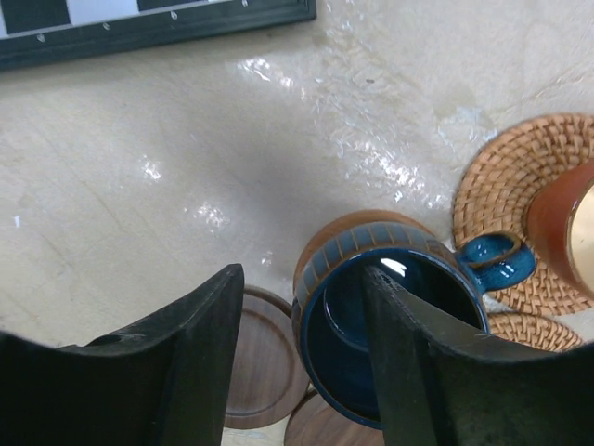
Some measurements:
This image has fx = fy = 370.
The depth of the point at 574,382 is 1.4in.
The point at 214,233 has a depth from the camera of 8.4in.
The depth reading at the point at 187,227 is 8.4in.
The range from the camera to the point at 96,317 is 8.9in.
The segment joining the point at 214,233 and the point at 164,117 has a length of 2.8in.
